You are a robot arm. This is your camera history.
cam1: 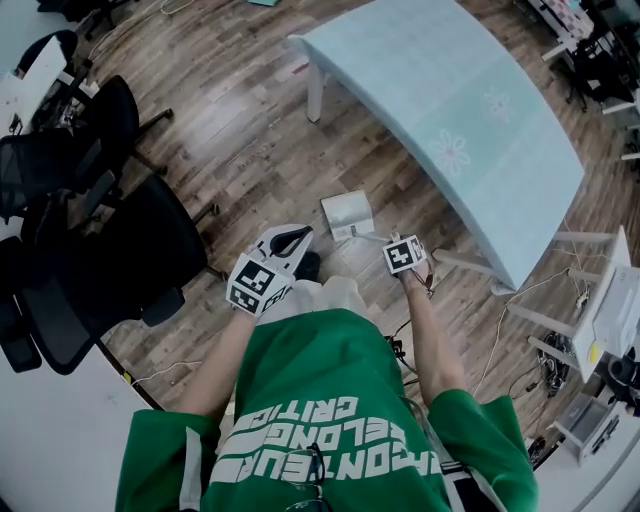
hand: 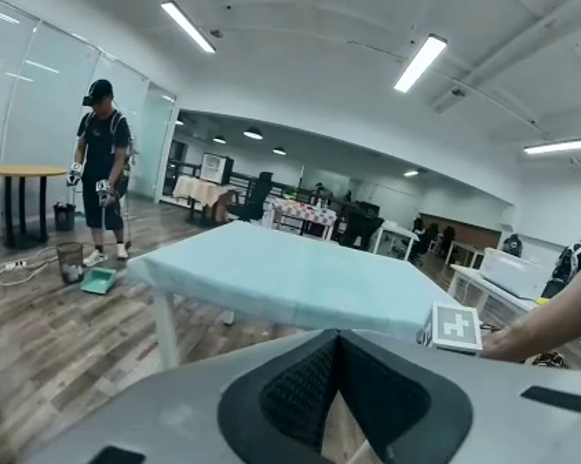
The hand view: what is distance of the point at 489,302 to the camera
That's 2.40m.
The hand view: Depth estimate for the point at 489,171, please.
Estimated at 3.17m.
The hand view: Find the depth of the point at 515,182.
The camera is 3.05m from the point at 515,182.
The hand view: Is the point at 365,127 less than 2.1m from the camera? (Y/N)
N
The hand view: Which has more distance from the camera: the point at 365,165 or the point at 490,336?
The point at 365,165, it's more distant.
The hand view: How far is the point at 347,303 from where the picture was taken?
I'd say 0.59m.
